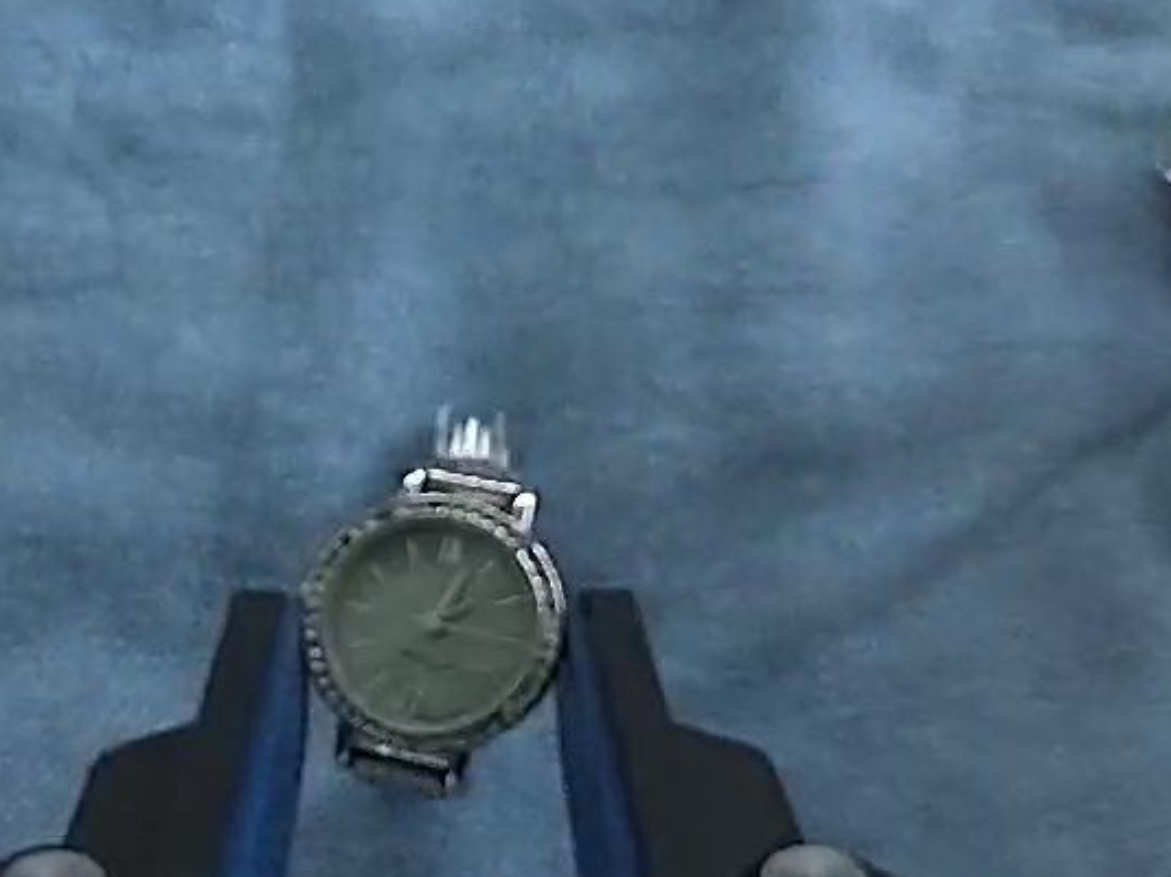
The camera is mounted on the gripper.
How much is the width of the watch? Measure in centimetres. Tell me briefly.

My estimate is 2.5 cm.

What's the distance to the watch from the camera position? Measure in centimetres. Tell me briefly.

The camera is 11.1 cm from the watch.

